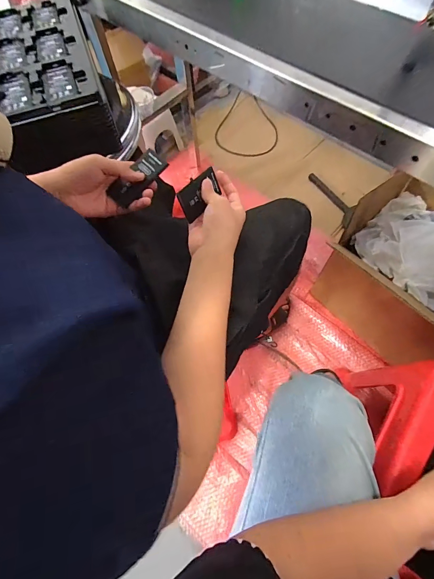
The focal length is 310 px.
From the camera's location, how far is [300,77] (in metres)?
0.42

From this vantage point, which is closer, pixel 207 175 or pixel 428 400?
pixel 207 175

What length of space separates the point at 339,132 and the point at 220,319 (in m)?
0.30

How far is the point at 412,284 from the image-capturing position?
2.441 feet

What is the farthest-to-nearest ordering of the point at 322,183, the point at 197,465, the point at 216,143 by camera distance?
the point at 216,143, the point at 322,183, the point at 197,465

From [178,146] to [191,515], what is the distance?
1.38m

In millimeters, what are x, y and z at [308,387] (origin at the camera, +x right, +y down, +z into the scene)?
(125, 134, 425)

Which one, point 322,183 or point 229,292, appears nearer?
point 229,292

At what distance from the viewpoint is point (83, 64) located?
0.45 m

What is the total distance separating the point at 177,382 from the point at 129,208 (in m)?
0.23

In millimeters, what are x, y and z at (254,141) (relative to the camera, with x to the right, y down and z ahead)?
(166, -664, 1393)

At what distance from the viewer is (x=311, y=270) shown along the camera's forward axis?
1129 mm

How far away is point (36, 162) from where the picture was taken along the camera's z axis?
18.17 inches

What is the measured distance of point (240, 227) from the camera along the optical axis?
0.40 m

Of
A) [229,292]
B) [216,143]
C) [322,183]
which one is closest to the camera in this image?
[229,292]

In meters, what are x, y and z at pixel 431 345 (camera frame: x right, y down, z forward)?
(0.560, 0.148, 0.813)

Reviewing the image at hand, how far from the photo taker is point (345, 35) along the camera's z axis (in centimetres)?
70.3

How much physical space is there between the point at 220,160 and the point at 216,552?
1.41 meters

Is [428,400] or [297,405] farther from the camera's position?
[428,400]

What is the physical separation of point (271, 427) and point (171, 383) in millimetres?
190

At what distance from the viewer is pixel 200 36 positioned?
468 mm

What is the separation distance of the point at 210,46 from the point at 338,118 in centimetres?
23.0

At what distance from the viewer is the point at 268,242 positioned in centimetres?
52.0
